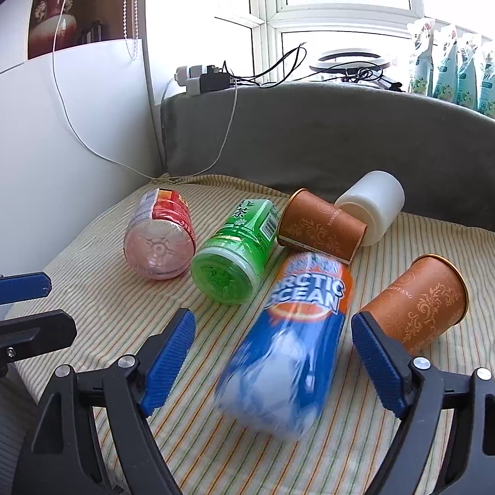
### What's the grasp width for the green bottle @ (233, 256)?
about 5.9 centimetres

### Tell me the distance from the camera to the pink bottle @ (159, 240).
about 23.5 centimetres

### Length of the straight line joining the green bottle @ (233, 256) and the pink bottle @ (159, 240)?
about 9.3 centimetres

### closer one? the green bottle @ (233, 256) / the white cup @ (374, 206)
the green bottle

